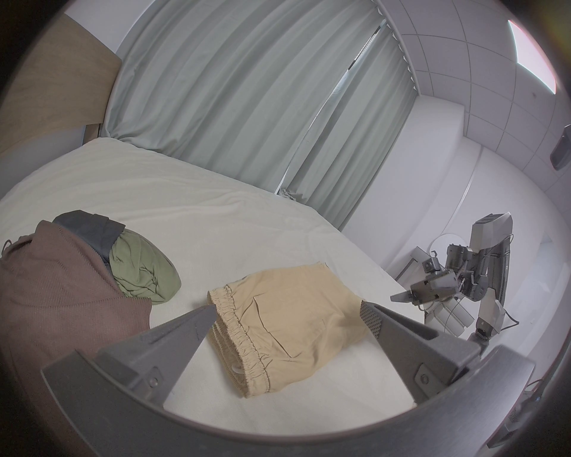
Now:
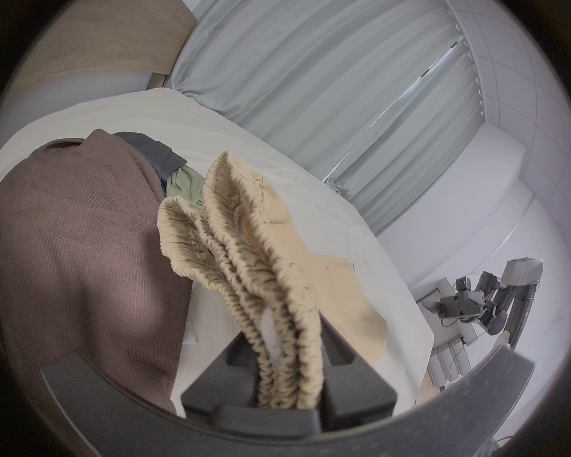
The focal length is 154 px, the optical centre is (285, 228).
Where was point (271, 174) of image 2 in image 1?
[216, 206]
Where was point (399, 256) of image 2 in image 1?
[368, 240]
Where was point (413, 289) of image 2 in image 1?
[390, 267]
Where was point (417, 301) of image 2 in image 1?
[397, 278]
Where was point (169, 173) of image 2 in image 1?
[108, 248]
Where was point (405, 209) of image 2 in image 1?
[362, 196]
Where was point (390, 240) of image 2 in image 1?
[355, 229]
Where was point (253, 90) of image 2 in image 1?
[186, 121]
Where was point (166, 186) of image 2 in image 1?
[110, 262]
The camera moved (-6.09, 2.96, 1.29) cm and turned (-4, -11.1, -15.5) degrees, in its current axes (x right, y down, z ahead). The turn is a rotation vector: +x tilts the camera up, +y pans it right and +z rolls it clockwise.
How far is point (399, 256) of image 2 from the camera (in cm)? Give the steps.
Match in image 1: (368, 240)
Lens distortion: too large to triangulate
Depth ≈ 175.6 cm
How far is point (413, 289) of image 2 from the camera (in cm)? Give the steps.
Match in image 1: (390, 267)
Lens distortion: too large to triangulate
Depth ≈ 172.9 cm
